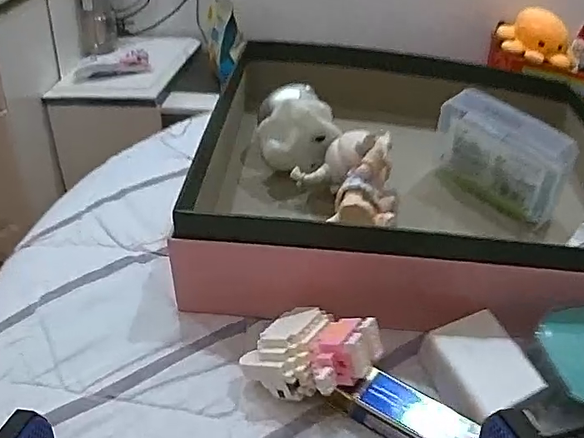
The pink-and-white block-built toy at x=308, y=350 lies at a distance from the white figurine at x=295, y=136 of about 15 cm.
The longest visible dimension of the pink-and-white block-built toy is 6 cm.
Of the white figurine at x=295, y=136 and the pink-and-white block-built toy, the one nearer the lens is the pink-and-white block-built toy.
